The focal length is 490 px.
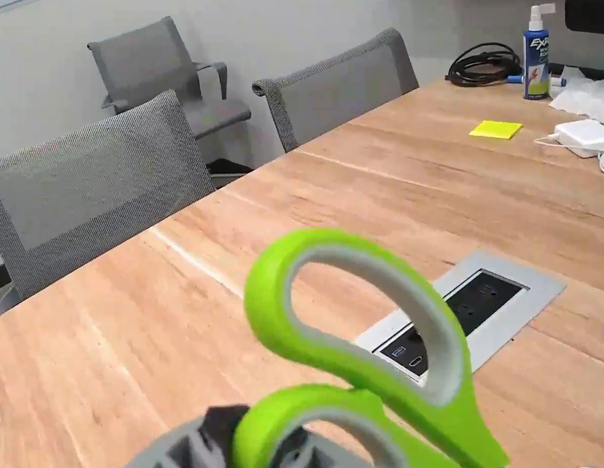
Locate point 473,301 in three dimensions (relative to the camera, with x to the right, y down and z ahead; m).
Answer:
(0.192, 0.072, 0.548)

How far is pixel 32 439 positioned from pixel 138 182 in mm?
618

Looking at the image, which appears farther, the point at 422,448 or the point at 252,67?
the point at 252,67

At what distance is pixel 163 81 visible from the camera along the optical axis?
92.58 inches

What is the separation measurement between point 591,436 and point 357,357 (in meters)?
0.381

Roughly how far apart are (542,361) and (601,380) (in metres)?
0.054

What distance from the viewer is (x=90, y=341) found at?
23.99 inches

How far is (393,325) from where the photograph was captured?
53.7 cm

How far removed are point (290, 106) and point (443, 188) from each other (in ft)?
1.428

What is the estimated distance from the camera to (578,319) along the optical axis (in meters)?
0.498

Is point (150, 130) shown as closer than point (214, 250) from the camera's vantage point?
No

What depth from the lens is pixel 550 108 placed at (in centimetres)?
99.2

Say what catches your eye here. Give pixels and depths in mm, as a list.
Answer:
- scissors [423, 420]: 119 mm

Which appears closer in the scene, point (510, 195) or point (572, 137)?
point (510, 195)

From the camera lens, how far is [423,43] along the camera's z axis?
1.476 m

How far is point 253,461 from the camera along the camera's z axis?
9.3cm

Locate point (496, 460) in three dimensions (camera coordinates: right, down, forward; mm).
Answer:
(56, 63, 132)

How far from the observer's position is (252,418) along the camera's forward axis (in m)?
0.099
